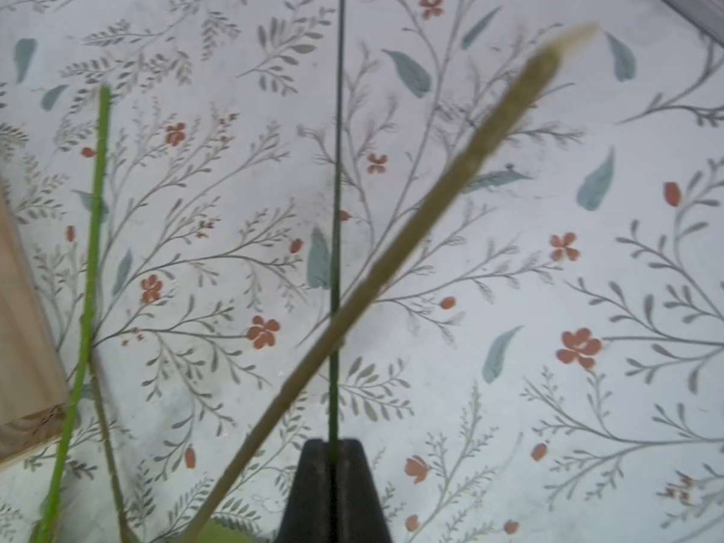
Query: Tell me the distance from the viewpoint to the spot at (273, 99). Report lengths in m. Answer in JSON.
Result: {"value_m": 0.231}
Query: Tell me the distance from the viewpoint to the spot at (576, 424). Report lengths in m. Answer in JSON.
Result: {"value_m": 0.209}
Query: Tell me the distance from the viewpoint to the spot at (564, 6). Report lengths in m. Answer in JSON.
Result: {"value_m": 0.213}
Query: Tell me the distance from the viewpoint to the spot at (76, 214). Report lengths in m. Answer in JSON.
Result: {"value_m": 0.245}
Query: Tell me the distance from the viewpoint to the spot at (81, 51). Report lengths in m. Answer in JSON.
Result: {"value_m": 0.247}
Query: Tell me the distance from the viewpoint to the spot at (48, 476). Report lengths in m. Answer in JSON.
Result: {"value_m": 0.245}
